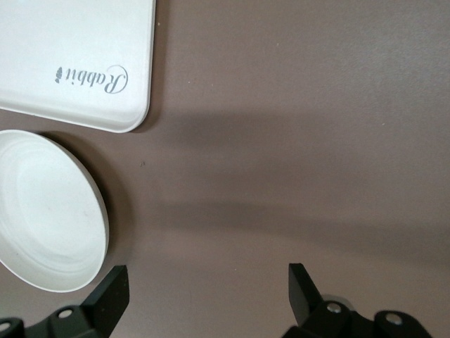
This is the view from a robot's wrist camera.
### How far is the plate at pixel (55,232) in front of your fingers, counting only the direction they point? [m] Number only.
0.171

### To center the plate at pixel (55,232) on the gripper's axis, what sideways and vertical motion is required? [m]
left by 0.201, then down by 0.038

